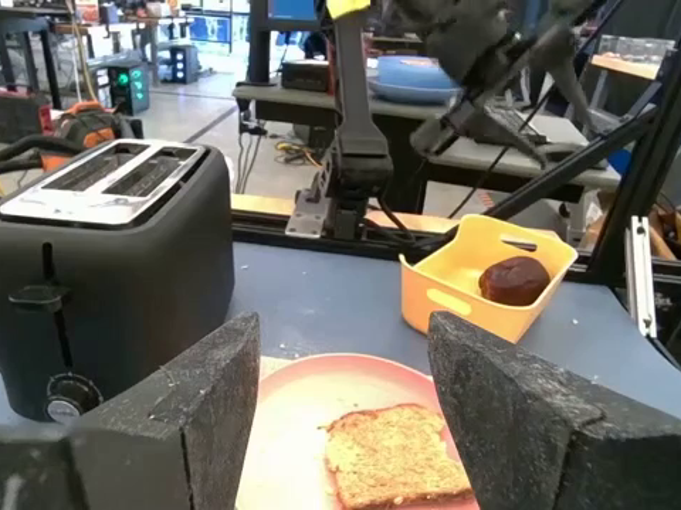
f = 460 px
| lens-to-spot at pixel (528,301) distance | 530 mm. |
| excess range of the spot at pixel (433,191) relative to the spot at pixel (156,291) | 726 mm. |
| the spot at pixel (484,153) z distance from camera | 980 mm. |
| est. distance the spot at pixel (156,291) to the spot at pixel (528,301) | 407 mm. |
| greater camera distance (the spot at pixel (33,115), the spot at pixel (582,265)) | The spot at pixel (33,115). |
